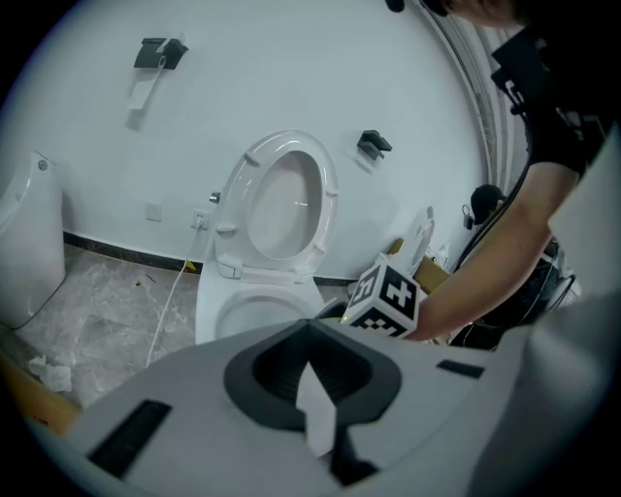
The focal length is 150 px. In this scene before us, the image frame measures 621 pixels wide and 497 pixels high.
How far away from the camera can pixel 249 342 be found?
0.072m

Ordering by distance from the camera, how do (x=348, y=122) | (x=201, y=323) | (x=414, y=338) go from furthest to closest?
(x=348, y=122) → (x=201, y=323) → (x=414, y=338)

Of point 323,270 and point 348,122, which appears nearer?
point 348,122

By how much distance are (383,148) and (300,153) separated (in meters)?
0.650

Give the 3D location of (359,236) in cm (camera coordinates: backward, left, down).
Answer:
(-110.8, -39.0, -9.1)

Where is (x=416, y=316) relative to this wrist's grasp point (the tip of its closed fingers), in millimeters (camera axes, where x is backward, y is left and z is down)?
(-21, -109, 22)

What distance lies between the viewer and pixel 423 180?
3.428 ft

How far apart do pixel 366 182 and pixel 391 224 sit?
1.706 feet

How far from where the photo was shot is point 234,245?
1.205 ft

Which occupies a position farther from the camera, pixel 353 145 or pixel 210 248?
pixel 353 145

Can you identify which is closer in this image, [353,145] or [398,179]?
[353,145]

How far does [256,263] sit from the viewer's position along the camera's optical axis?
0.413 metres

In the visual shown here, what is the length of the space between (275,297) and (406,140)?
4.139ft

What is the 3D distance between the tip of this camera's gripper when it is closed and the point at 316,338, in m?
0.020

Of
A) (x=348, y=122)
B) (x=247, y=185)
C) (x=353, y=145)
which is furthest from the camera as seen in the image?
(x=353, y=145)

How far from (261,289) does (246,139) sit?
0.625 meters

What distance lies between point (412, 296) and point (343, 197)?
81.9 cm

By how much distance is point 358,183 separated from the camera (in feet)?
2.800

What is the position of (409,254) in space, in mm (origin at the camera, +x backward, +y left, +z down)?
(-835, -646, 44)

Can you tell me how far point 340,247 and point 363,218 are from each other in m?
0.272

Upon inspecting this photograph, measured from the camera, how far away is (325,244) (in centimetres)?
49.5

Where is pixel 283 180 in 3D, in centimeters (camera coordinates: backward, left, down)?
(-41.3, 7.8, -20.5)

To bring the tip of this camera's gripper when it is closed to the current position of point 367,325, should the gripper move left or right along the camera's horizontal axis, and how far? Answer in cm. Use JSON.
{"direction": "right", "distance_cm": 5.6}

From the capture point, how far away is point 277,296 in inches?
17.91

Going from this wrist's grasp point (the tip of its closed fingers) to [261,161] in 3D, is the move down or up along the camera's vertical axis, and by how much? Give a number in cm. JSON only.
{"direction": "up", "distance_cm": 27.0}

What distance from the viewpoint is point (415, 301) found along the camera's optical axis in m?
0.143

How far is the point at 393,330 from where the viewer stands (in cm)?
13.4
